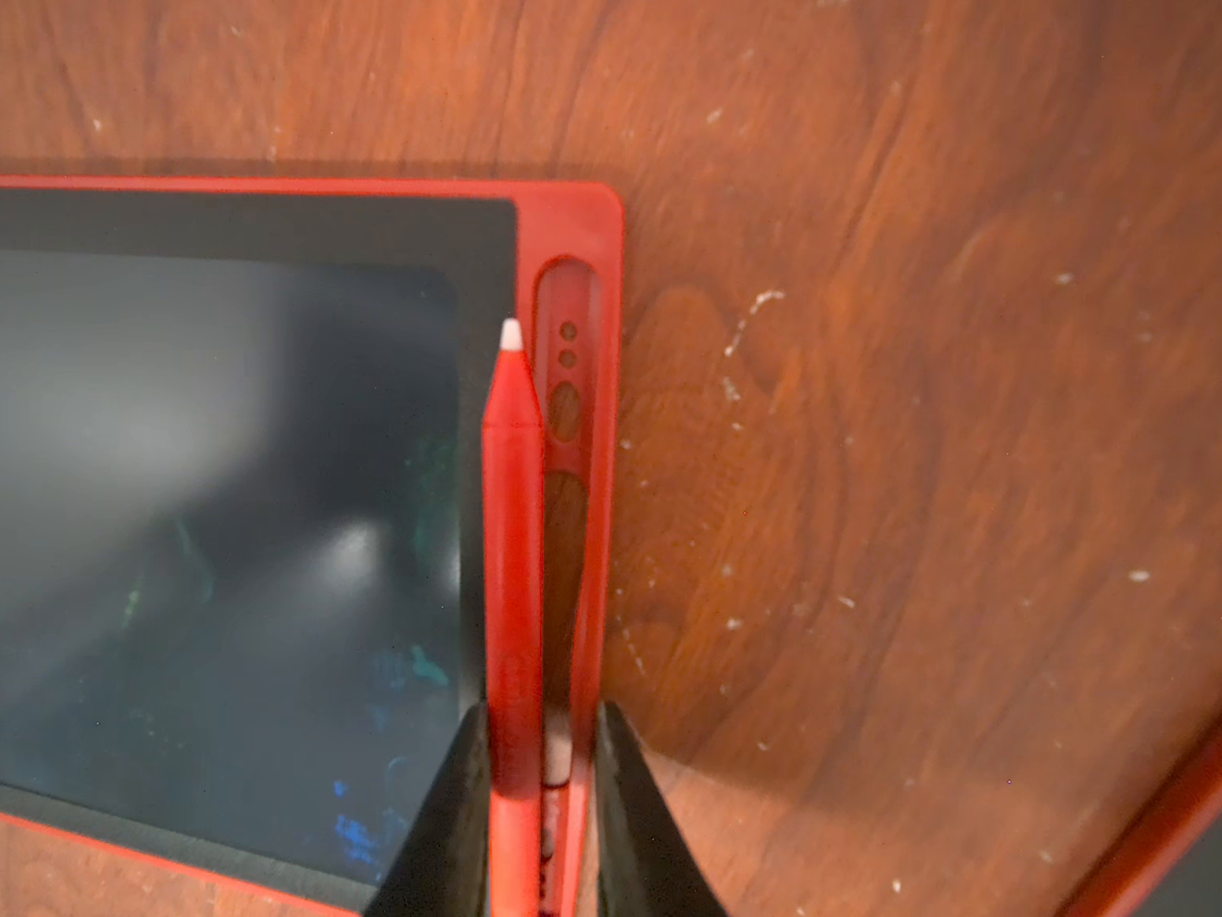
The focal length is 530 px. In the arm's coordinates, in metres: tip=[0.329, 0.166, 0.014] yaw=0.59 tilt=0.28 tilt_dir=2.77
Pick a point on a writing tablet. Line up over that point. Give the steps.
Writing tablet: at (142, 461)
Spot straight below the gripper: (555, 741)
Error right in the image ≈ -0.077 m
Error up in the image ≈ 0.045 m
Image right, in the arm's axes = (cos(yaw), sin(yaw)) = (cos(0.59), sin(0.59)) = (0.831, 0.556)
Image up, in the arm's axes = (-sin(yaw), cos(yaw)) = (-0.556, 0.831)
Move = error right × image right + error up × image up = -0.077 × (0.831, 0.556) + 0.045 × (-0.556, 0.831) = (-0.089, -0.005) m
Target = tip + move = (0.329, 0.166) + (-0.089, -0.005) = (0.240, 0.161) m
Length of the move = √((-0.089)² + (-0.005)²) = 0.089 m
Lined up already (within 0.02 m)? 0.089 ≥ 0.02, so no
